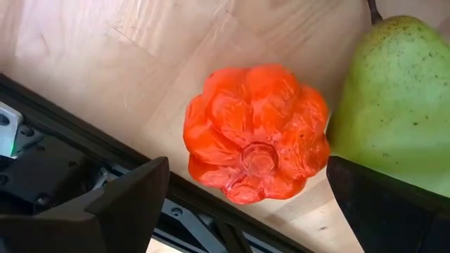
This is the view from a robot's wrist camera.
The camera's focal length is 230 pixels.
<question>Quick one: the small orange-red ribbed fruit near (256, 133) wider than 100 mm?</question>
<answer>No</answer>
<question>If the green pear near (401, 105) were picked up and set down at the small orange-red ribbed fruit near (256, 133), which way would it have moved across the image: left or right?</question>
<answer>Left</answer>
<question>If the robot picked up the small orange-red ribbed fruit near (256, 133), which horizontal direction would it need to carry it to reach the black rail near (63, 119)?</question>
<answer>Left</answer>
<question>To get to the small orange-red ribbed fruit near (256, 133), which way along the depth axis does the black rail near (63, 119) move, closer to the camera or farther from it?</question>
<answer>Closer</answer>
<question>Thinking about the black rail near (63, 119), would the green pear near (401, 105) need to go farther away from the camera or closer to the camera to end up in the same spot?</question>
<answer>Farther</answer>
